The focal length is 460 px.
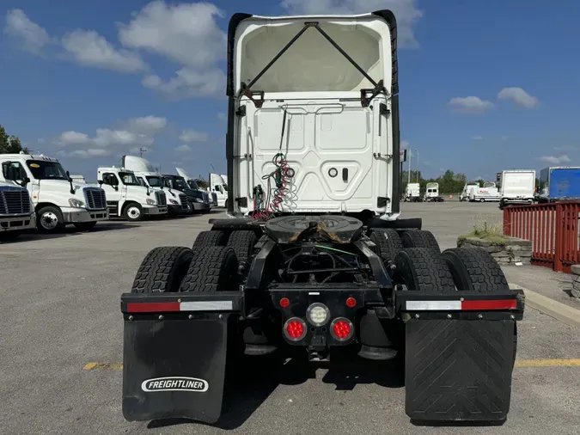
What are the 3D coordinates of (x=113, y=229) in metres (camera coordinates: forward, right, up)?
(18.81, -7.14, -0.47)

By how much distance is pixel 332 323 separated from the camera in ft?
9.75

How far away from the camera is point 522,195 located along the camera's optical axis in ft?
130

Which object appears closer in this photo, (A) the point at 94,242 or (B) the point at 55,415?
(B) the point at 55,415

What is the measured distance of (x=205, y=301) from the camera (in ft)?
9.50

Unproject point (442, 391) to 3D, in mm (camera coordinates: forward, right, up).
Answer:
(2879, 943, -1079)

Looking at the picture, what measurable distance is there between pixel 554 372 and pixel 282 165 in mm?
3583

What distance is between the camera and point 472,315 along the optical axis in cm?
283

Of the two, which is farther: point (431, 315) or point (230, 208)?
point (230, 208)

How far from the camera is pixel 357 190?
5867 mm

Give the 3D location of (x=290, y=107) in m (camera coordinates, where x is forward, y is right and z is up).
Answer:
(5.75, 0.01, 1.36)

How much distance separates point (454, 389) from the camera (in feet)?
9.40

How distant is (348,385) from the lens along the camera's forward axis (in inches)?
146

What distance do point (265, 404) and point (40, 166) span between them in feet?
54.4

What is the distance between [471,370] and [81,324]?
4.40 m

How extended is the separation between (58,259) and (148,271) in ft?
27.7

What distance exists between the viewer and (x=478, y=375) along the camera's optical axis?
285cm

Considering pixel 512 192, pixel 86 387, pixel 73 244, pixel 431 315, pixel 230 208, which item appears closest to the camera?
pixel 431 315

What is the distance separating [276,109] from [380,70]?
4.70 ft

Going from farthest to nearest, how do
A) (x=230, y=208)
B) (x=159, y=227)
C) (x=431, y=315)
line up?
(x=159, y=227) > (x=230, y=208) > (x=431, y=315)

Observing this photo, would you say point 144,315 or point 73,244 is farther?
point 73,244

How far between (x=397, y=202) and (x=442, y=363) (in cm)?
316

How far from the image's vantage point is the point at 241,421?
3.16 metres
